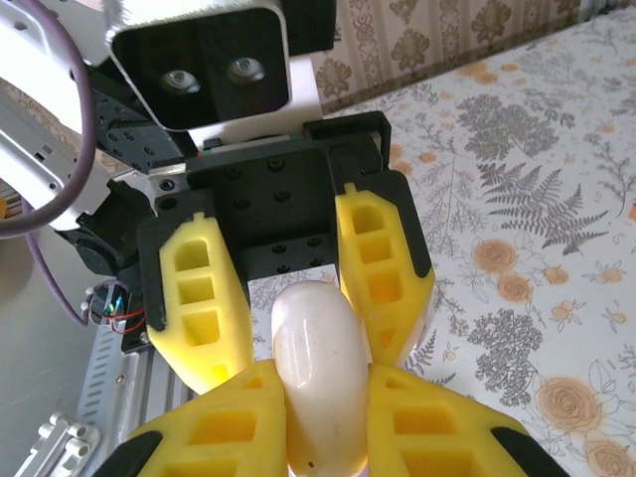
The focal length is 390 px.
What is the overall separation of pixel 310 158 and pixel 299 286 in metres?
0.064

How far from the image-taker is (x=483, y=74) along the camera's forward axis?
59.4 cm

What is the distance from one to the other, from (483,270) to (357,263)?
1.001ft

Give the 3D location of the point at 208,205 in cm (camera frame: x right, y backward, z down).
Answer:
(-3.8, -13.2, -1.1)

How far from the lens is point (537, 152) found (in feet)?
1.516

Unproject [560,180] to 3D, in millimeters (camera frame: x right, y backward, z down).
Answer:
(266, -427, -64)

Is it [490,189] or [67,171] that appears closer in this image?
[67,171]

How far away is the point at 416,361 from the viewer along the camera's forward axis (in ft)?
1.144

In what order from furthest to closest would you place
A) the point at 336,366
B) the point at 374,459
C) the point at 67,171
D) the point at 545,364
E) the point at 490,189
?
1. the point at 490,189
2. the point at 67,171
3. the point at 545,364
4. the point at 336,366
5. the point at 374,459

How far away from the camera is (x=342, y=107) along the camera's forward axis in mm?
728

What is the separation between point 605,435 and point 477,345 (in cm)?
10.5

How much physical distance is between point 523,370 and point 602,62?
46.8 centimetres

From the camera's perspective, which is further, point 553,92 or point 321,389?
point 553,92

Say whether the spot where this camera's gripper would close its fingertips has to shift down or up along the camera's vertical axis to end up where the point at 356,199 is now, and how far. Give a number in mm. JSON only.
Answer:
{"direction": "up", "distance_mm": 49}

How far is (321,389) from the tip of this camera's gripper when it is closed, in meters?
0.018

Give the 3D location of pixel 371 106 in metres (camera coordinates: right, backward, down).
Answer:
(0.081, -0.626, -0.212)

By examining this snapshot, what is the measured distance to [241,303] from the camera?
0.126 metres

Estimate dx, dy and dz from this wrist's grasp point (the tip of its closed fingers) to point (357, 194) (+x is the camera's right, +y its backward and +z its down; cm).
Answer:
(1.1, -3.8, -5.0)

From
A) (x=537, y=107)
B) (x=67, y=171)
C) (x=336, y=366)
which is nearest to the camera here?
(x=336, y=366)

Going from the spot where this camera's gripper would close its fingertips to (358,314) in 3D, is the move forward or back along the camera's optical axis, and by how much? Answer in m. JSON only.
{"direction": "forward", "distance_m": 0.025}

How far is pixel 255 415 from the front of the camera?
2.74 inches

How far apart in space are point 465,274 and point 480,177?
140mm

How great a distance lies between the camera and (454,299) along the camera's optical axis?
37.5 centimetres

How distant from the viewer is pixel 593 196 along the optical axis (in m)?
0.401

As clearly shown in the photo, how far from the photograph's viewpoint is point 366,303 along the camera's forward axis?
117mm

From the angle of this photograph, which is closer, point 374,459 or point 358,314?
point 374,459

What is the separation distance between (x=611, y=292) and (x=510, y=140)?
0.229 meters
